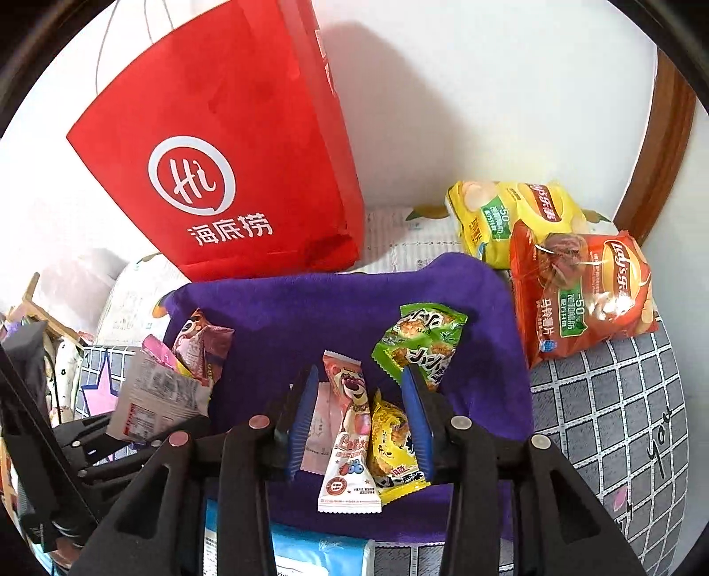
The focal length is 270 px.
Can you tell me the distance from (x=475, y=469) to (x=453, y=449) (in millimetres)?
14

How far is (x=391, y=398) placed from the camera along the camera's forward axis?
20.8 cm

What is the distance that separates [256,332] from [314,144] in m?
0.185

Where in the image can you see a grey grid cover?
[621,420]

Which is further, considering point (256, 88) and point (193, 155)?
point (193, 155)

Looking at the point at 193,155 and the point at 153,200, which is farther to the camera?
the point at 153,200

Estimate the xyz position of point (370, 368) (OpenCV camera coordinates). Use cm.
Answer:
(0.9, 5.7, 22.4)

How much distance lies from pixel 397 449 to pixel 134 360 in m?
0.187

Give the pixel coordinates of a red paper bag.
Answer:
(231,155)

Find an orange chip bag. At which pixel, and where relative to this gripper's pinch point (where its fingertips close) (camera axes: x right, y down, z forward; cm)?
(581, 288), offset (18.3, -4.7, 4.3)

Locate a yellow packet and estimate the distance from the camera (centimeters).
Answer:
(394, 438), 14.4 centimeters

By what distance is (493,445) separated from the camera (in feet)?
0.215

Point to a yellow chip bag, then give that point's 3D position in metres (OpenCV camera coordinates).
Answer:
[509, 212], at (0.144, -0.085, 0.225)

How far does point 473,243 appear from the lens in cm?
23.9

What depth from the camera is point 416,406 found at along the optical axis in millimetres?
92

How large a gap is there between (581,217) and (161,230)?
459 millimetres

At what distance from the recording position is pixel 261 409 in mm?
219

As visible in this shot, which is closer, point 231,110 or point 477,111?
point 231,110

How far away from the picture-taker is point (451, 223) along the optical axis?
0.305 meters

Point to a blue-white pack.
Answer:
(319,553)

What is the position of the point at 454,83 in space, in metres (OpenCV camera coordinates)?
(0.098, -0.224, 0.202)

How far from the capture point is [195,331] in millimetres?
218

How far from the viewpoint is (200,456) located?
0.197 feet
